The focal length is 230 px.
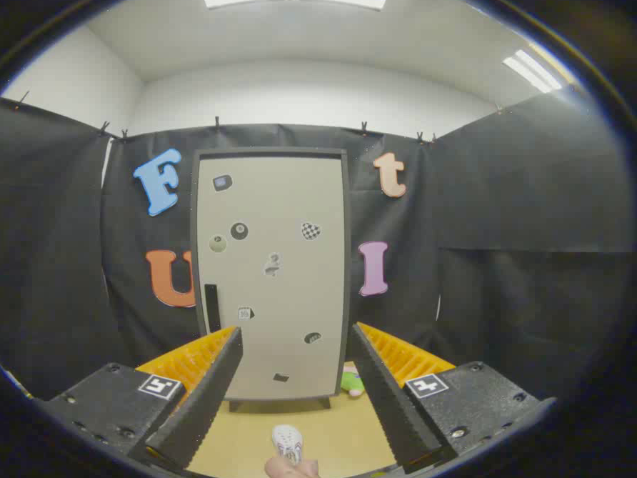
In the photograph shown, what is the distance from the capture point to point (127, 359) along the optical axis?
0.788 m

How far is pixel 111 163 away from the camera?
0.823 m

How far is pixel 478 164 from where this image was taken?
3.201ft

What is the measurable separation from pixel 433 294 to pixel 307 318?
0.994 metres

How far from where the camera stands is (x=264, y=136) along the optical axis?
1.050 metres

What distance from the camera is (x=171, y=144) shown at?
92.6 centimetres

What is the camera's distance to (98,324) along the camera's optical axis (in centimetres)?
67.7

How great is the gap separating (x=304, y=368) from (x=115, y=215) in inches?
45.45

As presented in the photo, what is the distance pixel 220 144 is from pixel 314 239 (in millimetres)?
829

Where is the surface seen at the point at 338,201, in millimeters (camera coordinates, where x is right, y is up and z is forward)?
(52, 107, 572)

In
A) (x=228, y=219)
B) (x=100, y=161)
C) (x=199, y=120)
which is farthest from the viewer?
(x=199, y=120)

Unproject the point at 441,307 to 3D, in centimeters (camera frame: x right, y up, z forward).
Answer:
(74.5, -45.3, 120.2)

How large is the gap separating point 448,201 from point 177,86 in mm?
1895

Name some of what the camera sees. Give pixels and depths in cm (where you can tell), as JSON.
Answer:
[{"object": "green toy", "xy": [353, 382]}, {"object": "dark handle", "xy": [212, 307], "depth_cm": 50.3}, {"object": "small white shoe", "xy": [288, 441]}, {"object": "wooden floor", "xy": [333, 436]}, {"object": "black cloth wall", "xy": [33, 249]}, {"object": "shoe cabinet", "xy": [273, 277], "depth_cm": 53.8}]

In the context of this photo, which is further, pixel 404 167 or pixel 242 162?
pixel 404 167

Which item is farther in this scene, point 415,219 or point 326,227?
point 415,219

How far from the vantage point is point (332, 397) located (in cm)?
72.5

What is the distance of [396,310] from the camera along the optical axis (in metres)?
1.204
